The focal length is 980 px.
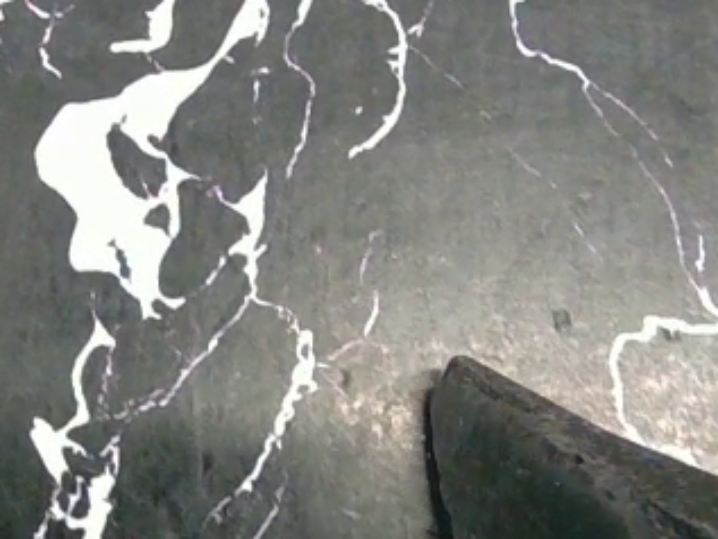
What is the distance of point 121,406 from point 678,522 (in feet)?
0.293

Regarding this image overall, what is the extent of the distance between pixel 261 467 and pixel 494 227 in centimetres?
5.3

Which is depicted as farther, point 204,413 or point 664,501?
point 204,413

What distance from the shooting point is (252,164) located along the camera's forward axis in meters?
0.164

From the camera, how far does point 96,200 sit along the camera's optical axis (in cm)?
16.1

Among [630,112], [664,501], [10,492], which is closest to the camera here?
[664,501]

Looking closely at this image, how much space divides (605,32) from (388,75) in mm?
36

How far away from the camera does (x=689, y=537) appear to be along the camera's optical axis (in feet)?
0.292

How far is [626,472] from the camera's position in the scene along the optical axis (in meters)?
0.105

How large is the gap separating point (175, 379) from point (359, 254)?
0.036 meters

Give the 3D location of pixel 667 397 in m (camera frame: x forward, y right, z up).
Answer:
(0.161, 0.045, -0.019)

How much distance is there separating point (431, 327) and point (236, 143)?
44 mm

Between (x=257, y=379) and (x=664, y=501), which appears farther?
(x=257, y=379)

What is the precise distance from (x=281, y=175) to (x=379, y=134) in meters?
0.017

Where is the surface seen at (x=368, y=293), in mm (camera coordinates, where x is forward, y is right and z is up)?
(161, 1, -4)

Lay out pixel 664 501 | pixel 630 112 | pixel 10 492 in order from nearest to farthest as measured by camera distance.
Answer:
pixel 664 501 < pixel 10 492 < pixel 630 112

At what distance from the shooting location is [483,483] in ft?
0.432

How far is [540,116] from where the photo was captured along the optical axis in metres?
0.170

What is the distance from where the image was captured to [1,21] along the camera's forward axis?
16.6cm

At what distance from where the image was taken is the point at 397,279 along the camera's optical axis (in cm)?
16.2

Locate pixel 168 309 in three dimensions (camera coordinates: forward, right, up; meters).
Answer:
(0.158, -0.031, -0.007)

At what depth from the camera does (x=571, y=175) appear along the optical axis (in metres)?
0.168
